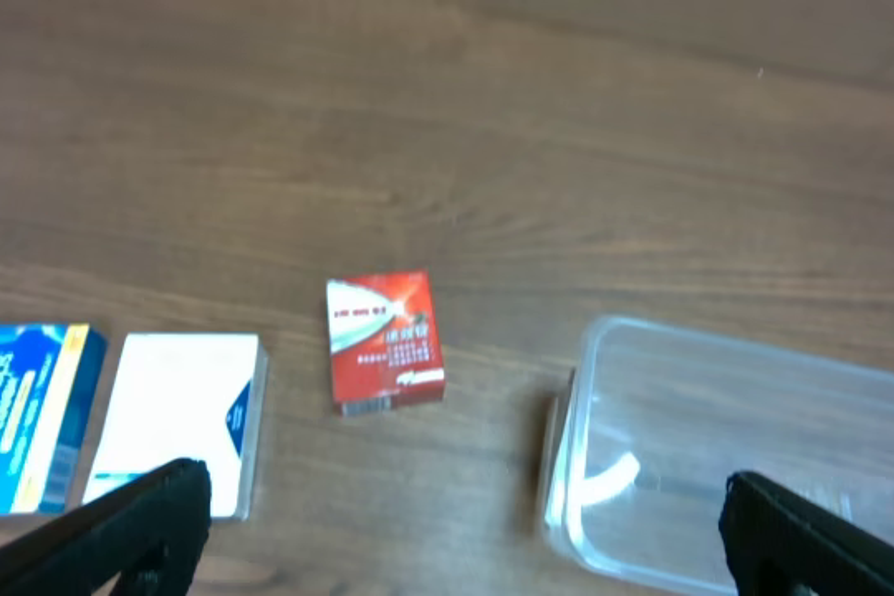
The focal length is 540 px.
How far from the camera would you say the container seen at 696,406 is? Use meters. Leave out the unit. -> 0.377
In which direction and by how much should the end effector translate sideways to align with the container seen at 696,406? Use meters. Leave out the unit. Positive means right. -> 0.163
